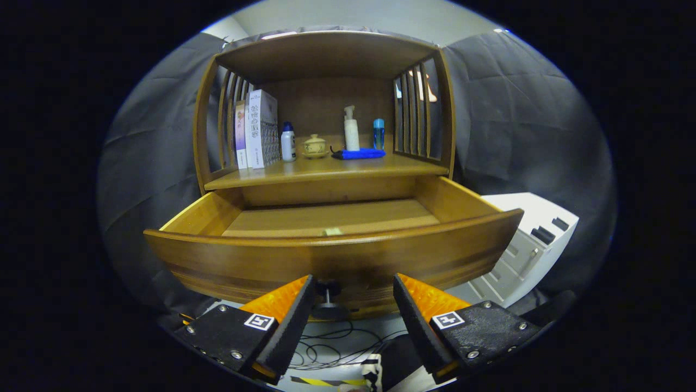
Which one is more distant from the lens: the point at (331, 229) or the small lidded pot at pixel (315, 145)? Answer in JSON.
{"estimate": "small lidded pot at pixel (315, 145)"}
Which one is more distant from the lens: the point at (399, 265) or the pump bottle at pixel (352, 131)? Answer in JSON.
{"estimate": "pump bottle at pixel (352, 131)"}
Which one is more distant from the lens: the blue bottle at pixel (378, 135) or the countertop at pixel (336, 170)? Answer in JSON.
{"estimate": "blue bottle"}
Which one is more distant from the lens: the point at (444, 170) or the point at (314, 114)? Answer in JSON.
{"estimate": "point at (314, 114)"}
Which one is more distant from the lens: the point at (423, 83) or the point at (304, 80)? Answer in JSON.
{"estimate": "point at (304, 80)"}
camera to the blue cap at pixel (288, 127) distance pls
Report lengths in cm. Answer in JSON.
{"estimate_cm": 45.1}
